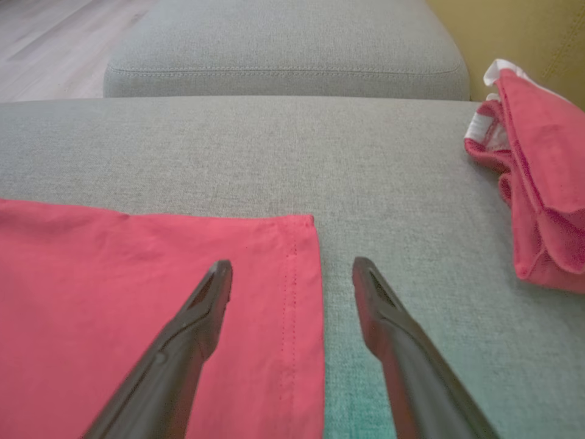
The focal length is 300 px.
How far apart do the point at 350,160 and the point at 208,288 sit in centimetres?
15.0

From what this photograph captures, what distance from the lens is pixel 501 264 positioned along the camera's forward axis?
155mm

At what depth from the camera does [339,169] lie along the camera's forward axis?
0.203m

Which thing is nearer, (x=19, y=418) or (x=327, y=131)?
(x=19, y=418)

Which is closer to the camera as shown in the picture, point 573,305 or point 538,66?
point 573,305

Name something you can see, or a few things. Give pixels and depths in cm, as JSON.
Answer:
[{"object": "hem", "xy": [299, 317], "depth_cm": 12.8}, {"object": "pale wood floor", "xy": [19, 49], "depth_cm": 137.5}]

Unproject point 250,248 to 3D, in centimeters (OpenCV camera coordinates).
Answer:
(-2.1, 1.5, 15.2)

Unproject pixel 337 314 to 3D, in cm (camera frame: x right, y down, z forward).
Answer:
(2.1, 4.3, 13.4)

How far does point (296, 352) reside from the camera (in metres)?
0.119

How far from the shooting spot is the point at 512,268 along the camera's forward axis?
154 mm

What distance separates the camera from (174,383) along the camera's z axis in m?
0.061

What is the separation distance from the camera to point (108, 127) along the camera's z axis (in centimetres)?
24.2

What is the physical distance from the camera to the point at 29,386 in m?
0.106

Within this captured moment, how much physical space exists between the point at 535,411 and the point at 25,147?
34.3cm

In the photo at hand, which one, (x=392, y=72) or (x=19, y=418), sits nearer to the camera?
(x=19, y=418)

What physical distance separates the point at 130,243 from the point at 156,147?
94 mm

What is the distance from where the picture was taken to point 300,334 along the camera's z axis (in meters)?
0.124

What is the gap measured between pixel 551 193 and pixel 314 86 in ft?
1.121
